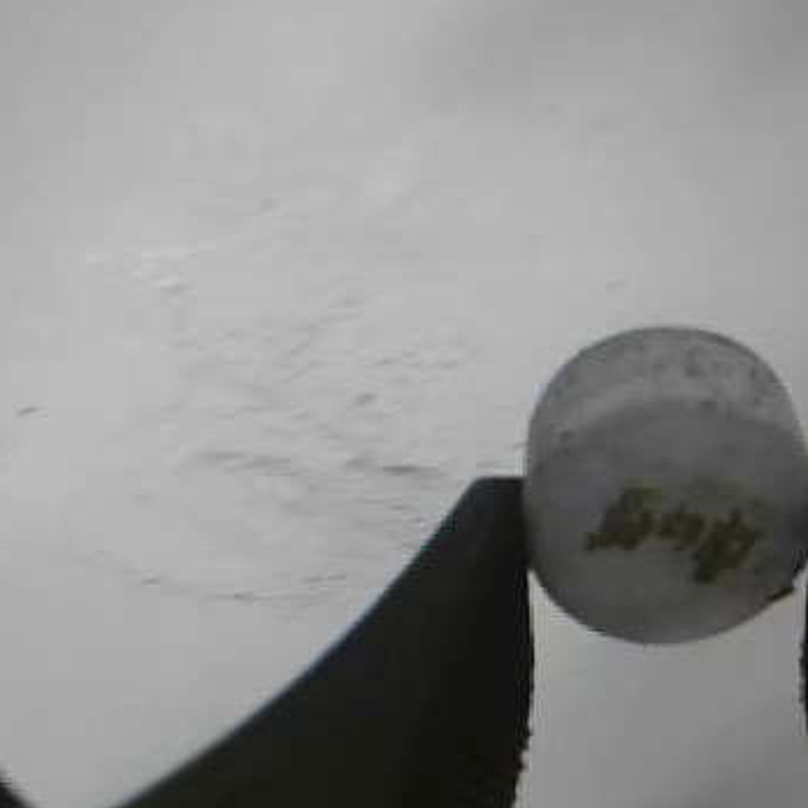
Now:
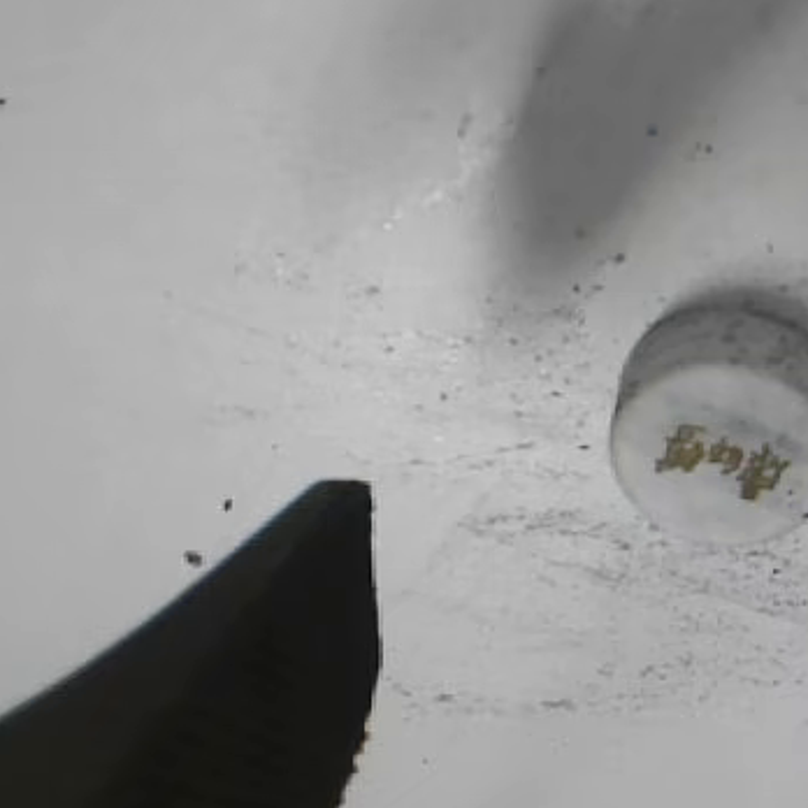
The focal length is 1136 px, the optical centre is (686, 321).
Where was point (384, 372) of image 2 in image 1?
[181, 342]
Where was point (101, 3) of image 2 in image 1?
[75, 75]
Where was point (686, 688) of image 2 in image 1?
[324, 600]
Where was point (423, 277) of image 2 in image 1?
[230, 288]
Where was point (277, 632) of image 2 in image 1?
on the gripper
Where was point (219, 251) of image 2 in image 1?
[94, 239]
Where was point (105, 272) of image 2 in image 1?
[4, 232]
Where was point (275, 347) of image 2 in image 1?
[109, 308]
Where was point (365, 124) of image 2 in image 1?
[224, 189]
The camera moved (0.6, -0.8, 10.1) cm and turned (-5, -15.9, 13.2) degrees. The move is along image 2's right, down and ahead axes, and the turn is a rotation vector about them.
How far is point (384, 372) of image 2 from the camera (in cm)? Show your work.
In image 1: (181, 342)
Lens distortion: small
With the camera's turn undone = (181, 342) rotated by (5, 15.9, -13.2) degrees = (528, 317)
Shift in x = 528 - 384 = 144 px
Pixels from centre = 528 - 686 = -158 px
Depth = (focal length * move right - pixels from centre * move ahead) / shift = (1136 * 0.6 - (-158) * 10.1) / 144 = (681.6 - (-1595.8)) / 144 = 2277.4 / 144 = 15.8 cm
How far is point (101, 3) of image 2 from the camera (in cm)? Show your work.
In image 1: (75, 75)
Lens distortion: small
With the camera's turn undone = (75, 75) rotated by (5, 15.9, -13.2) degrees = (382, 101)
Shift in x = 382 - 101 = 281 px
Pixels from centre = 382 - 686 = -304 px
Depth = (focal length * move right - pixels from centre * move ahead) / shift = (1136 * 0.6 - (-304) * 10.1) / 281 = (681.6 - (-3070.4)) / 281 = 3752 / 281 = 13.4 cm
